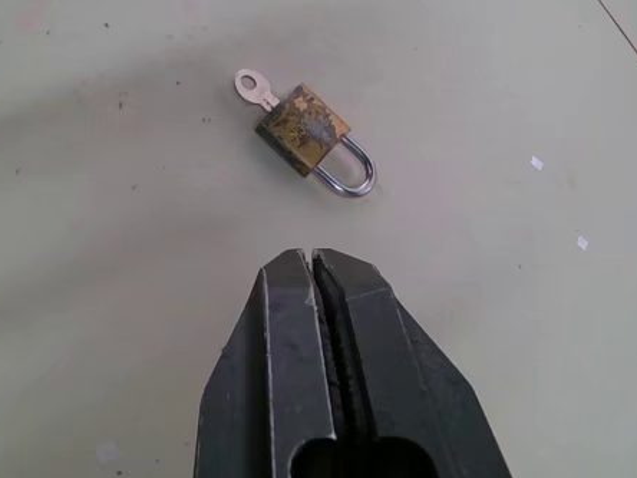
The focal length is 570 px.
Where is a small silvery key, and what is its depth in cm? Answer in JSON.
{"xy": [254, 89], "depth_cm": 18.3}
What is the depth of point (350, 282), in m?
0.077
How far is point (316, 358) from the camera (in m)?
0.067
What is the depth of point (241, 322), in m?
0.072
